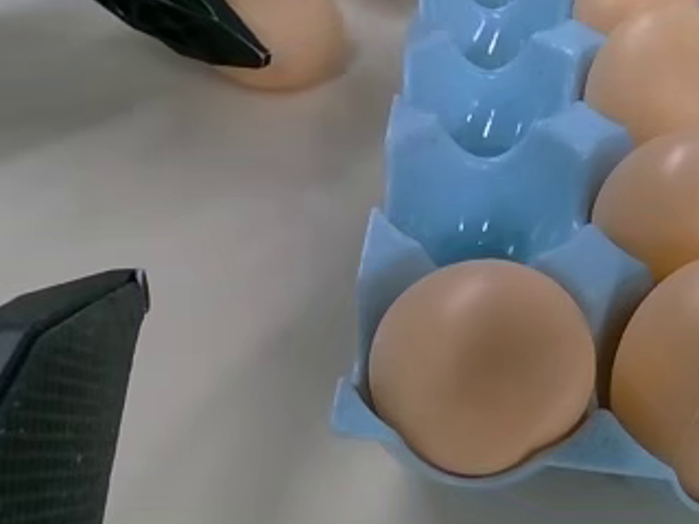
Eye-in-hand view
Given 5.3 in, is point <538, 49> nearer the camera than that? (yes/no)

no

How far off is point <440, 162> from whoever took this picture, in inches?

Estimated at 7.8 in.

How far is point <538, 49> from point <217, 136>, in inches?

Roughly 4.4 in in a straight line.

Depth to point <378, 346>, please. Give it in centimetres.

The depth is 15.2 cm.

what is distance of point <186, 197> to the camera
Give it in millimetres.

Somewhere near 263 mm.

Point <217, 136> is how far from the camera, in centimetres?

Estimated at 28.7 cm.

